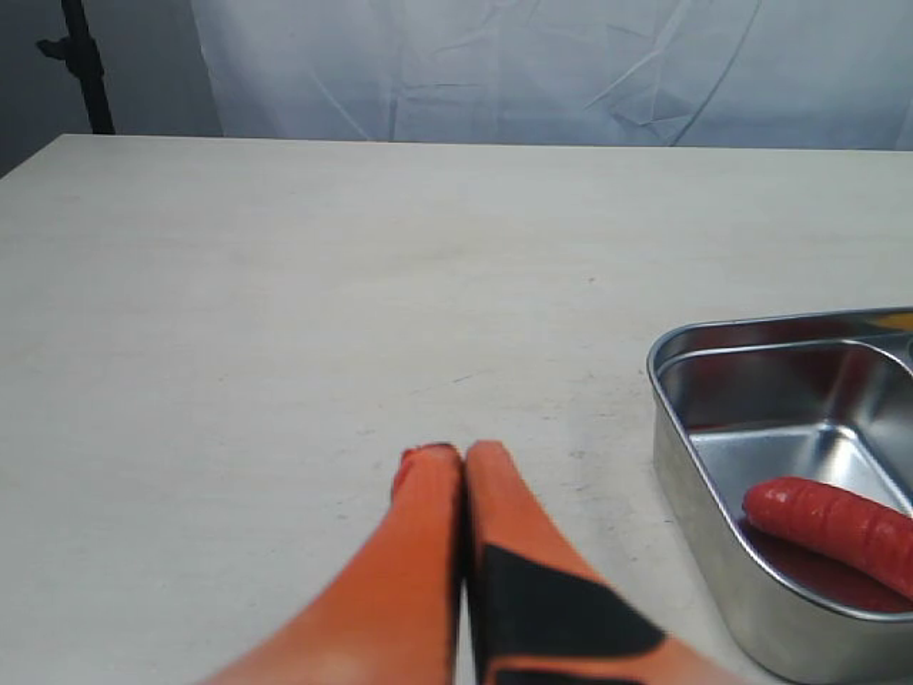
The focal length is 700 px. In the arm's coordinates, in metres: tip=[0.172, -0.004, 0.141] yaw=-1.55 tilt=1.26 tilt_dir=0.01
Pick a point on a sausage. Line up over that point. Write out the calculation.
Sausage: pixel (838, 524)
Going straight down, the gripper lands: below the picture
Error right in the picture ≈ 0.158 m
Error up in the picture ≈ 0.098 m
Picture right, in the arm's axes = (cos(yaw), sin(yaw)) = (cos(-1.55), sin(-1.55)) = (0.021, -1.000)
Picture up, in the arm's axes = (-sin(yaw), cos(yaw)) = (1.000, 0.021)
Move = error right × picture right + error up × picture up = 0.158 × (0.021, -1.000) + 0.098 × (1.000, 0.021) = (0.101, -0.156) m
Target = tip + move = (0.172, -0.004) + (0.101, -0.156) = (0.273, -0.160) m
Length of the move = √(0.101² + (-0.156)²) = 0.186 m
Lined up before the move (within 0.02 m)? 0.186 ≥ 0.02, so no
